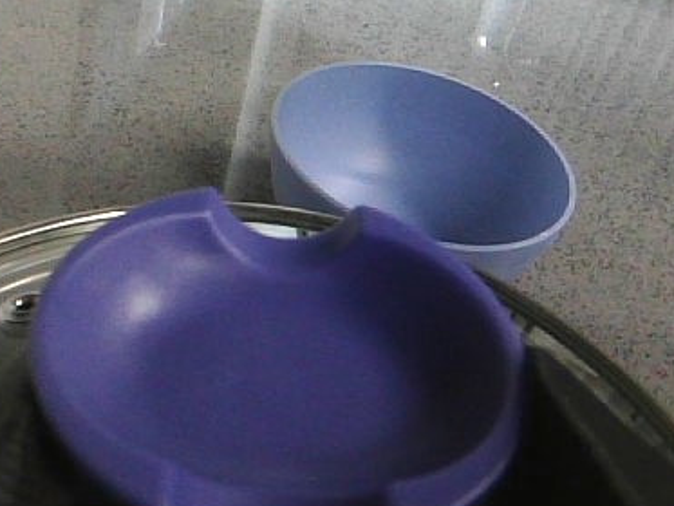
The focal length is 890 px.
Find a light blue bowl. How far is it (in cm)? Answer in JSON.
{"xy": [409, 141], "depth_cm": 49.6}
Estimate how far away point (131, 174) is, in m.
0.470
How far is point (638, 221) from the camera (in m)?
0.540
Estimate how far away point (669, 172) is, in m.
0.596
